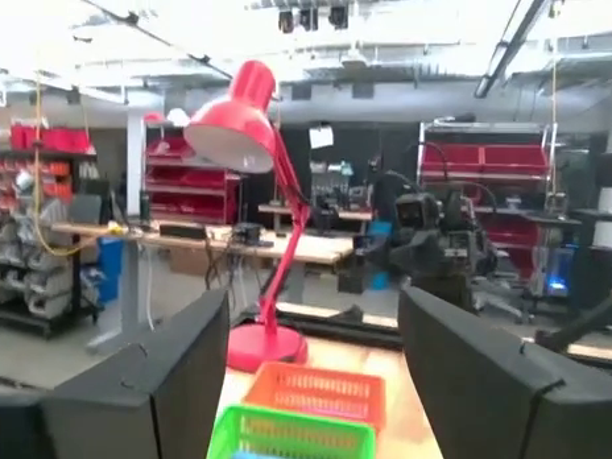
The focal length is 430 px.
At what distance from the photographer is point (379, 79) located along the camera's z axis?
4705 mm

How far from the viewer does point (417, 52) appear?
427.4 centimetres

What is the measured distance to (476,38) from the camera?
3.982 meters

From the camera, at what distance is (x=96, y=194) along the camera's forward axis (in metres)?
2.567

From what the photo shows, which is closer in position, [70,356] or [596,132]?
[70,356]

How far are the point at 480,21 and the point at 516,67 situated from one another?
0.782m

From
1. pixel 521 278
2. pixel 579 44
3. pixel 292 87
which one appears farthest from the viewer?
pixel 292 87

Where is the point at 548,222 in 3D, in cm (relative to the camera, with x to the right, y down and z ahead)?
(197.4, -5.7, 360.8)

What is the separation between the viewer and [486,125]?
13.811 feet

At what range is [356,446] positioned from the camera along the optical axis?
405mm

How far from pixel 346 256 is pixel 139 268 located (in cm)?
154.7

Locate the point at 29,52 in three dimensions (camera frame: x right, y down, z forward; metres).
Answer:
(-2.846, -1.827, 4.212)

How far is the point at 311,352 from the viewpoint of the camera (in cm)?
72.7

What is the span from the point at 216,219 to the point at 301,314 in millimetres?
4294

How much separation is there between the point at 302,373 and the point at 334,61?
4429 mm

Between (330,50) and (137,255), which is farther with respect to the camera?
(330,50)

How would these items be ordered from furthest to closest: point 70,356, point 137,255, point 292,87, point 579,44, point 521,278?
1. point 292,87
2. point 579,44
3. point 521,278
4. point 137,255
5. point 70,356

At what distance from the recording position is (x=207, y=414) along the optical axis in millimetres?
83

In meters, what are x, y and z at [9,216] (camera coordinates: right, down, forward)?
(-2.044, -0.086, 2.802)

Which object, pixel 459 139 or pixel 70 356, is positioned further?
pixel 459 139

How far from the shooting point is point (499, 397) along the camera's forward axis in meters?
0.068

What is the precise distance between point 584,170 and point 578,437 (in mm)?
4339

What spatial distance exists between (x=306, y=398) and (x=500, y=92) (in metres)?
4.509
